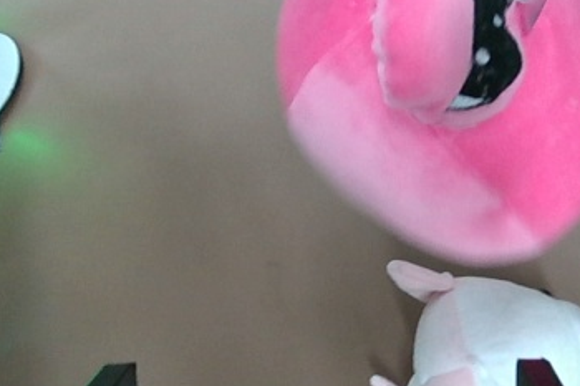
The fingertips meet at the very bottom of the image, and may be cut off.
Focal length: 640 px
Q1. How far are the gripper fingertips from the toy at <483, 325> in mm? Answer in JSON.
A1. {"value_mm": 218}

